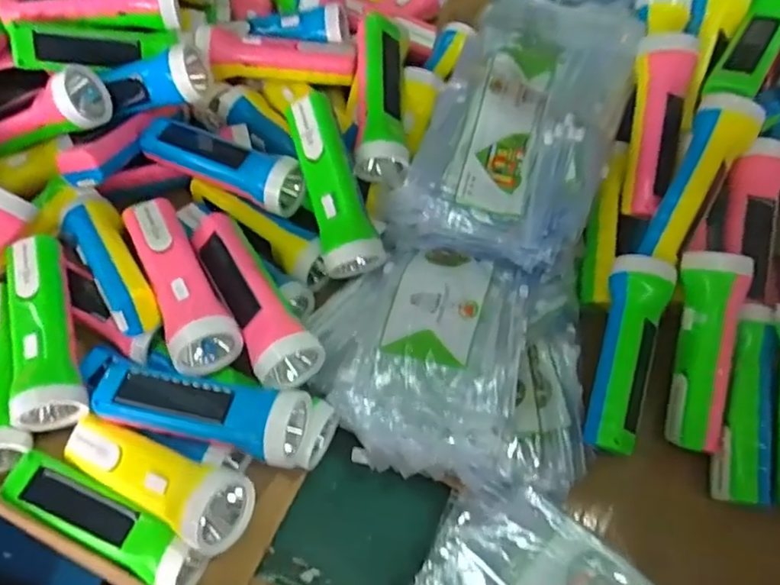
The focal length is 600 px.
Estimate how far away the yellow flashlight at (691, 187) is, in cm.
52.6
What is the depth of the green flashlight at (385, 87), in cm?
58.7
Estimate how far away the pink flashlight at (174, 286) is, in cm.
49.7
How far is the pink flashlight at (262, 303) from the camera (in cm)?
49.1
